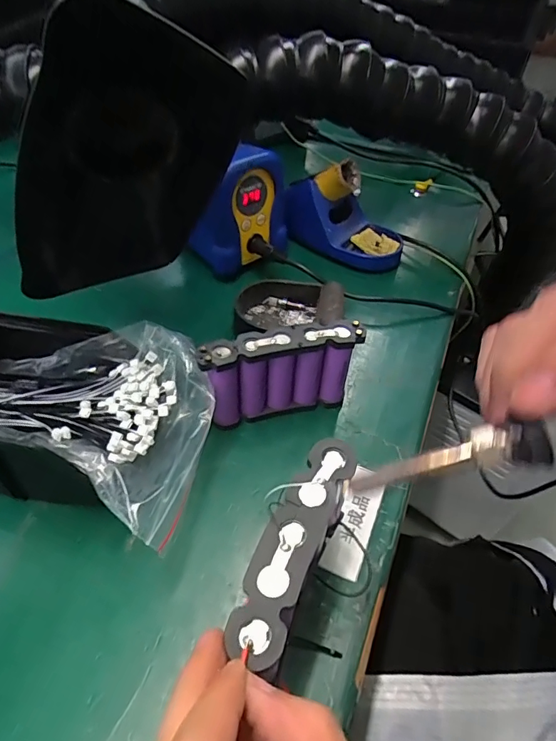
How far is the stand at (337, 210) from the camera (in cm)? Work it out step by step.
Edges: (322, 170), (385, 273)
Real size ≈ 13.5 cm
Apparent size = √((385 - 322)² + (273 - 170)²) = 121 px
Focal length ≈ 460 px
Depth = focal length × real size / apparent size = 460 × 13.5 / 121 = 51.3 cm
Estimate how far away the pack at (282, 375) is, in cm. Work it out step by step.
Edges: (199, 366), (366, 333)
Real size ≈ 12.9 cm
Apparent size = √((366 - 199)² + (366 - 333)²) = 170 px
Depth = focal length × real size / apparent size = 460 × 12.9 / 170 = 34.9 cm
